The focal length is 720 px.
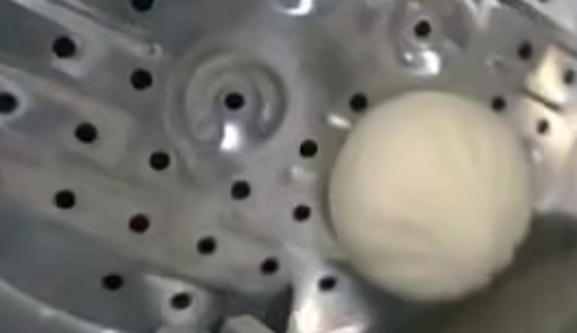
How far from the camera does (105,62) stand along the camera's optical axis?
234 millimetres

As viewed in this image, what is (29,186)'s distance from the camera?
0.239 meters

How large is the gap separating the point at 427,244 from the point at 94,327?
0.114 meters

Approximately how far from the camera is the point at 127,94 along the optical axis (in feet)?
0.782

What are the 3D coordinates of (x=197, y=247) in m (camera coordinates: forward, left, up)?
(0.259, 0.030, -0.027)

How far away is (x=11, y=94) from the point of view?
0.757 feet

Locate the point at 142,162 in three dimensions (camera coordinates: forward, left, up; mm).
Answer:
(246, 46, 2)

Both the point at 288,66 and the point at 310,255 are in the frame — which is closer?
the point at 288,66

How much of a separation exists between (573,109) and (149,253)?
165 mm

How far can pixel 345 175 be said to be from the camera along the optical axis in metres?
0.245

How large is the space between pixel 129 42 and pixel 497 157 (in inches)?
4.87

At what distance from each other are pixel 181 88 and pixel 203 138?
0.018 m

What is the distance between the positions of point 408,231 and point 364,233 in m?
0.016

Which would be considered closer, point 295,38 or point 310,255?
point 295,38

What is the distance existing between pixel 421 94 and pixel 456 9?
0.035 meters

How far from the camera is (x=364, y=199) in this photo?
24.0cm

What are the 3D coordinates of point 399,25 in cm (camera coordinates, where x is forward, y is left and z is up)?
(25.0, -3.9, 5.0)

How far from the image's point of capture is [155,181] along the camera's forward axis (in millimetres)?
249

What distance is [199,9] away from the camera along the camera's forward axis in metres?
0.234

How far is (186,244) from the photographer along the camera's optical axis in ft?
0.846
